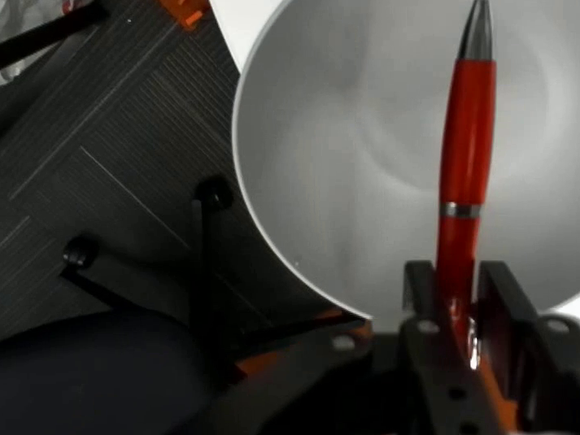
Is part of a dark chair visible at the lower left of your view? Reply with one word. Yes
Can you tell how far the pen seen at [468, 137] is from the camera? 6.0 in
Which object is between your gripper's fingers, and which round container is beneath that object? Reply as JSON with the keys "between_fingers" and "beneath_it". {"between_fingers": "pen", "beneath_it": "bowl"}
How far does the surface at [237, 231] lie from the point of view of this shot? 52.0 in
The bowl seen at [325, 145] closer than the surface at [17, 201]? yes
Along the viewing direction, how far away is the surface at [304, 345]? 4.7 in
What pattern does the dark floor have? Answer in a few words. Thin lines in differing directions
